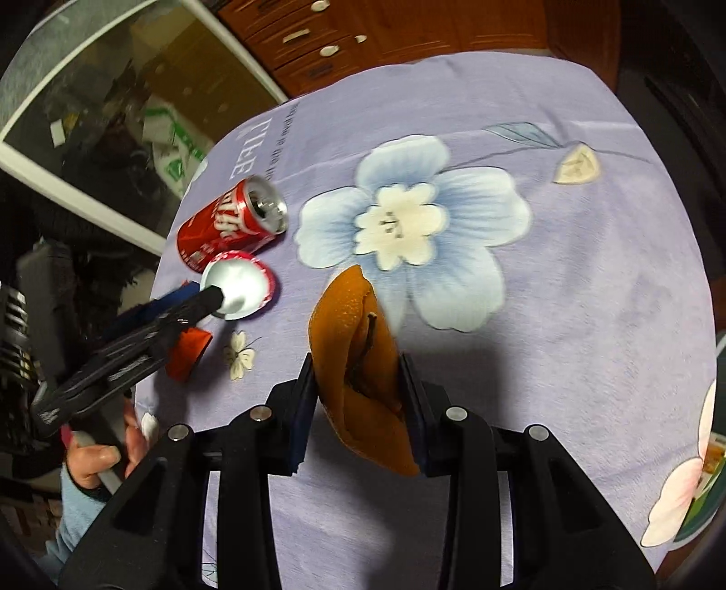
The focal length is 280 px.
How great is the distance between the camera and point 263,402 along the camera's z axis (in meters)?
0.18

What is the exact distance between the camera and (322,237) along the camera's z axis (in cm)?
20.6

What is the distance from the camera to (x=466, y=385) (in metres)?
0.13

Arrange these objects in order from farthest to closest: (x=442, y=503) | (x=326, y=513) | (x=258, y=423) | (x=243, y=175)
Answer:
(x=243, y=175) → (x=326, y=513) → (x=442, y=503) → (x=258, y=423)

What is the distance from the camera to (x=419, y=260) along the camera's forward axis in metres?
0.17

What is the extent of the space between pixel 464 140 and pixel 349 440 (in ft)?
0.69

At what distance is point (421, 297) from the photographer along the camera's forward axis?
0.16m

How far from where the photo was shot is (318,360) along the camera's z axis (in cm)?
9.6

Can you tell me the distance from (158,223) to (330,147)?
1933mm

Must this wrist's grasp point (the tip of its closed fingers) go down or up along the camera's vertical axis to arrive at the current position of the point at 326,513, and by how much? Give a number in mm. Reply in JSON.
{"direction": "down", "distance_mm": 107}

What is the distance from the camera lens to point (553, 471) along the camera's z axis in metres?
0.05

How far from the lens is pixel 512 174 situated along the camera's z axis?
156 millimetres

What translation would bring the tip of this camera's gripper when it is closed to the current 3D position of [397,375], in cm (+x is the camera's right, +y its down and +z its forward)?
(1.5, -0.3, -1.9)

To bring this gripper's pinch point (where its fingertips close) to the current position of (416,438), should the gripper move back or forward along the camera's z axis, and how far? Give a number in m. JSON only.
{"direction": "back", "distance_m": 0.057}

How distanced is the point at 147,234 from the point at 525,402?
2.498 ft

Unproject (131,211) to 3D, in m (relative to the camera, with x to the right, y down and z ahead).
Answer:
(-1.652, -0.594, 1.462)

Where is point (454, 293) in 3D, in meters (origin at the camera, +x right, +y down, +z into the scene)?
(0.055, 0.000, 0.153)

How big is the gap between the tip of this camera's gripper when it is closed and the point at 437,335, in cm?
4.9

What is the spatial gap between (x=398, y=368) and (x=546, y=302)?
0.301 ft

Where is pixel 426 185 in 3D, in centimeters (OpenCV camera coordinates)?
(4.7, -7.5, 18.0)

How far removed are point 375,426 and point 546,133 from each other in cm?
22.7

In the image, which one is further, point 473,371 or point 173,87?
point 173,87

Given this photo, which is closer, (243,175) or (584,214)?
(584,214)

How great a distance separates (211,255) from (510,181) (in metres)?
0.23

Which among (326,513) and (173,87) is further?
(173,87)

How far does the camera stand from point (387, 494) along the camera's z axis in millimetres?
131

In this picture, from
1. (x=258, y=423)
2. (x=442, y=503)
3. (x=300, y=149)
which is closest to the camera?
(x=258, y=423)
